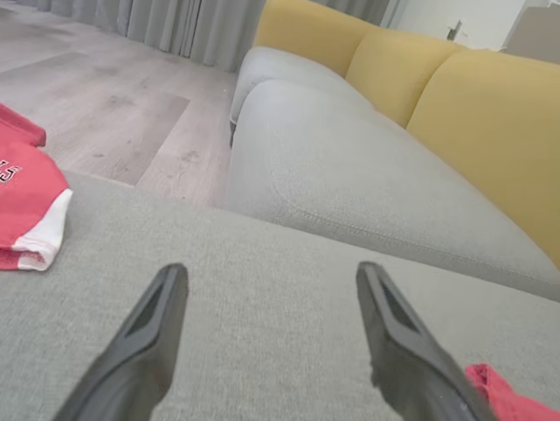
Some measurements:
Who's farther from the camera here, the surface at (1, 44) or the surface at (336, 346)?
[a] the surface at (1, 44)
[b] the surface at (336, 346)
[a] the surface at (1, 44)
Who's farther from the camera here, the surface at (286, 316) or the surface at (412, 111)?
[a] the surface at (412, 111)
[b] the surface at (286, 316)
[a] the surface at (412, 111)
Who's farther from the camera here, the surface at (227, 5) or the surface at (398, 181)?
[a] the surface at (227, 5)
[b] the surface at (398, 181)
[a] the surface at (227, 5)
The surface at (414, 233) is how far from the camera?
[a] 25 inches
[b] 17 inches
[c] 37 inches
[a] 25 inches
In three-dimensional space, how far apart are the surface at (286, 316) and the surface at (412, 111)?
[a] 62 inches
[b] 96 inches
[a] 62 inches
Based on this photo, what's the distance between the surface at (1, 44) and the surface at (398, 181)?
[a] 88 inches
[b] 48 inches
[a] 88 inches
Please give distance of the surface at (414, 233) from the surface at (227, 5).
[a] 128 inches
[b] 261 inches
[a] 128 inches
